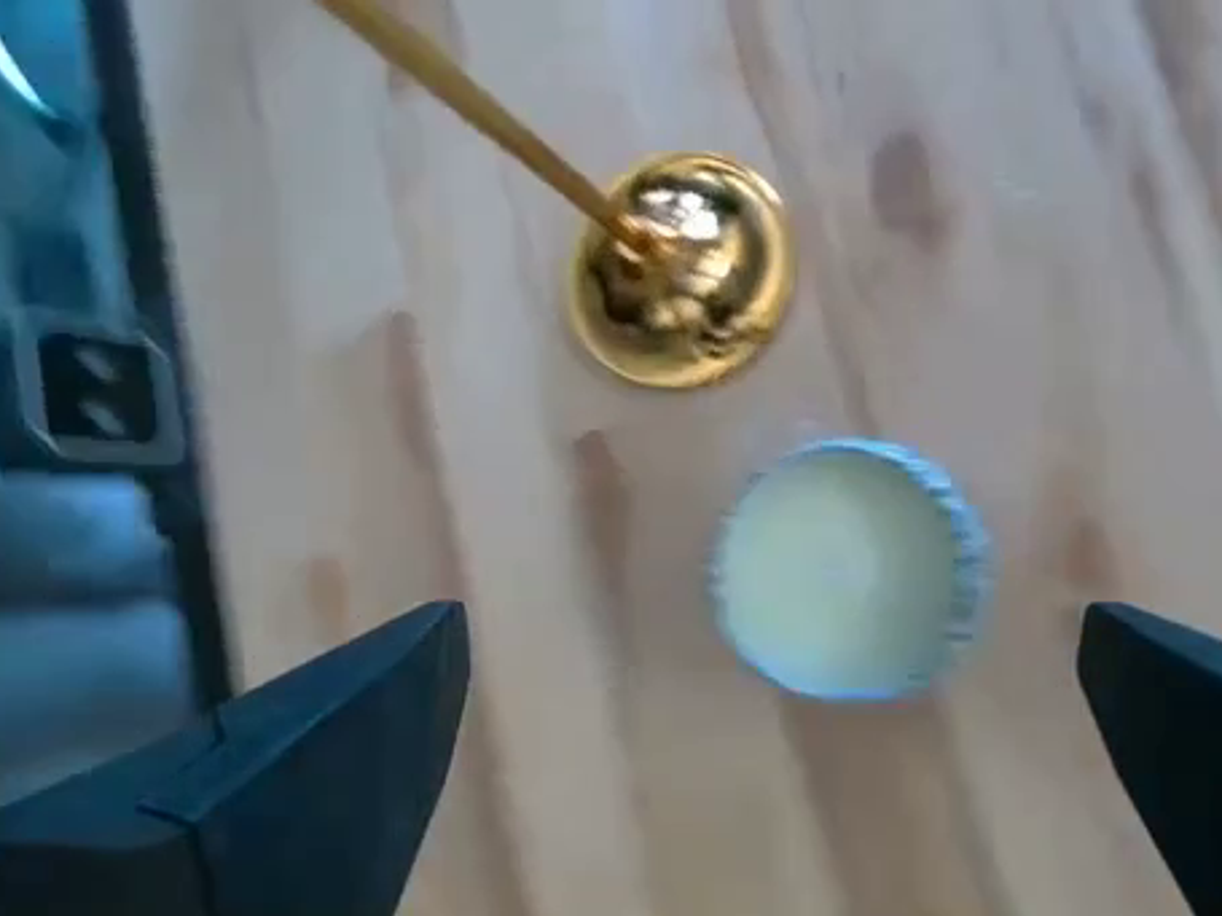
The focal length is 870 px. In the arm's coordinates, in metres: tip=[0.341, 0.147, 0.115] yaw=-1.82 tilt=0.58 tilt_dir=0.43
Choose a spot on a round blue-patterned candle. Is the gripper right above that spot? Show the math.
Round blue-patterned candle: pixel (850, 562)
Spot straight below the gripper: (915, 601)
Error right in the picture ≈ -0.016 m
Error up in the picture ≈ 0.008 m
Picture right, in the arm's axes = (cos(yaw), sin(yaw)) = (cos(-1.82), sin(-1.82)) = (-0.247, -0.969)
Picture up, in the arm's axes = (-sin(yaw), cos(yaw)) = (0.969, -0.247)
Move = error right × picture right + error up × picture up = -0.016 × (-0.247, -0.969) + 0.008 × (0.969, -0.247) = (0.012, 0.014) m
Target = tip + move = (0.341, 0.147) + (0.012, 0.014) = (0.353, 0.161) m
Distance to move = √(0.012² + 0.014²) = 0.018 m
Lined up (within 0.02 m)? 0.018 < 0.02, so yes
